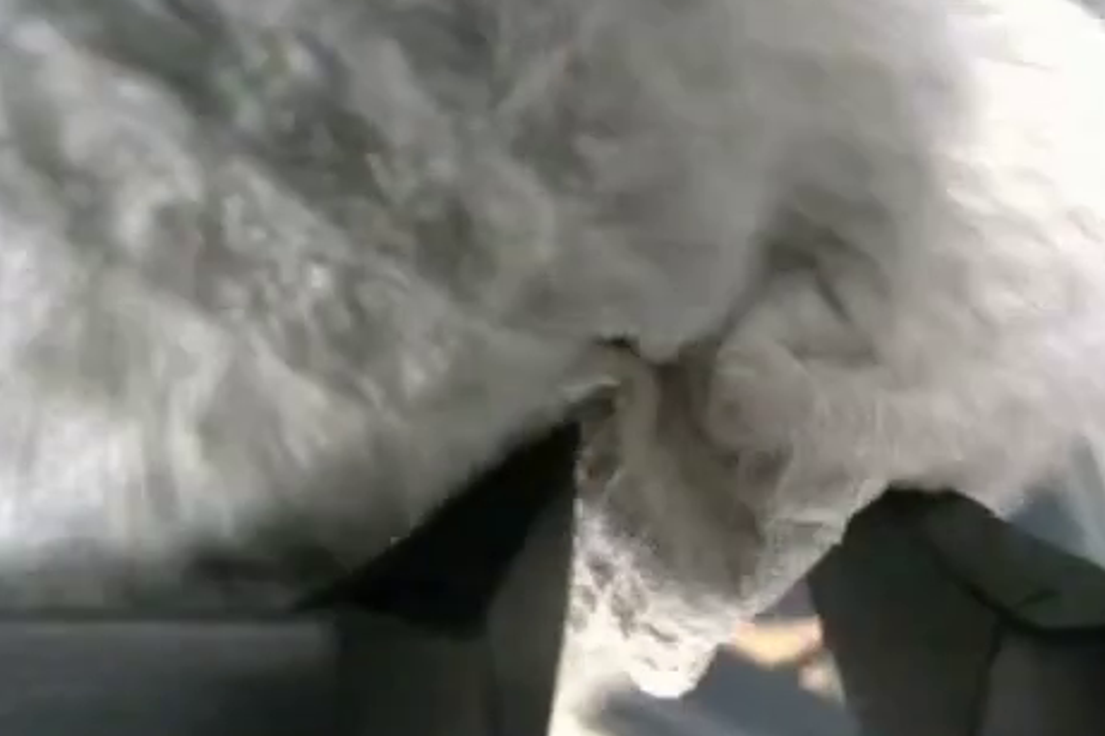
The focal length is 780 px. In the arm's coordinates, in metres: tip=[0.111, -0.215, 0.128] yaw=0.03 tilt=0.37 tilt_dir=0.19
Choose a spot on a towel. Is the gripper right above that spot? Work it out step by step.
Towel: at (672, 483)
Spot straight below the gripper: (680, 459)
Offset right in the picture ≈ -0.008 m
Offset up in the picture ≈ 0.004 m
Picture right, in the arm's axes = (cos(yaw), sin(yaw)) = (cos(0.03), sin(0.03)) = (1.000, 0.030)
Picture up, in the arm's axes = (-sin(yaw), cos(yaw)) = (-0.030, 1.000)
Move = offset right × picture right + offset up × picture up = -0.008 × (1.000, 0.030) + 0.004 × (-0.030, 1.000) = (-0.008, 0.004) m
Goal = tip + move = (0.111, -0.215) + (-0.008, 0.004) = (0.103, -0.211) m
Distance to move = √((-0.008)² + 0.004²) = 0.009 m
Lined up (within 0.02 m)? 0.009 < 0.02, so yes
